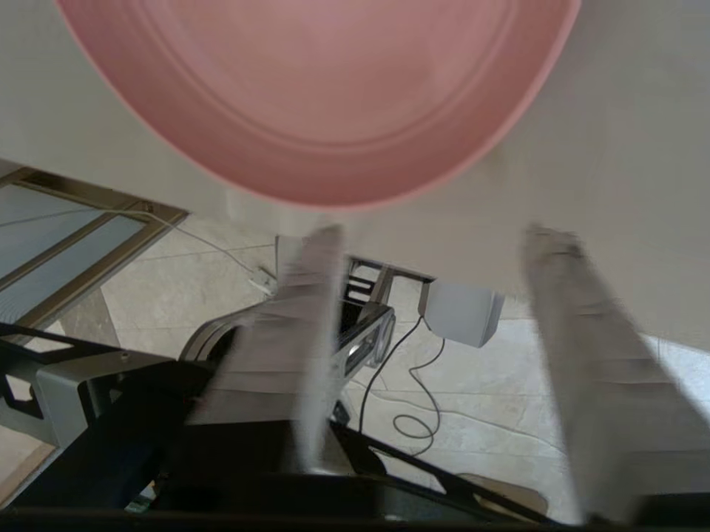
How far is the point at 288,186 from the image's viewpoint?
8.42 inches

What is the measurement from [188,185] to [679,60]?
21.9 centimetres

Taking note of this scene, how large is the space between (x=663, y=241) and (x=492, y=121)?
0.279 feet

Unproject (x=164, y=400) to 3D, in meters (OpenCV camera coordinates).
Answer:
(-0.191, 0.136, 0.496)

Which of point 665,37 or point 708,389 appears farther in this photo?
point 708,389

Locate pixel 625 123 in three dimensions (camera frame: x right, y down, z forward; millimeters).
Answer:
(95, -50, 158)

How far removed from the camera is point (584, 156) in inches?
6.67

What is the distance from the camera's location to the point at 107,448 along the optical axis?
45.2 cm

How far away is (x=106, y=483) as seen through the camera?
42.7cm

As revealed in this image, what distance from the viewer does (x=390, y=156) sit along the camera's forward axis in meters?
0.20

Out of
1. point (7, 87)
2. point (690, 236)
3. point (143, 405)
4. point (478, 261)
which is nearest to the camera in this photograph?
point (690, 236)

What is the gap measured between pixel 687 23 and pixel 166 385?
51.9 centimetres

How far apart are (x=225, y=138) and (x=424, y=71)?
0.316ft

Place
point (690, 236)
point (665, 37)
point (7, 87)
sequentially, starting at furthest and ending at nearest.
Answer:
1. point (7, 87)
2. point (690, 236)
3. point (665, 37)

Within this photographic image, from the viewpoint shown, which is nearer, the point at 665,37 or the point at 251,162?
the point at 665,37

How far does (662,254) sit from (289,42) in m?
0.17

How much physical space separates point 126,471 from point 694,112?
490mm

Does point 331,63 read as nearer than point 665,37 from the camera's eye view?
No

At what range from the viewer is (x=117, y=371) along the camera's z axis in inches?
21.35

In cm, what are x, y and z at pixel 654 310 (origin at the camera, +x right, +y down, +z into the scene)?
(13.0, 1.9, 19.4)

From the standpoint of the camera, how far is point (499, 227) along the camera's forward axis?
200 millimetres

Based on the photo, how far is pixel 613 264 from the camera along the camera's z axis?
189mm

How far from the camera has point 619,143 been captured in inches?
6.39
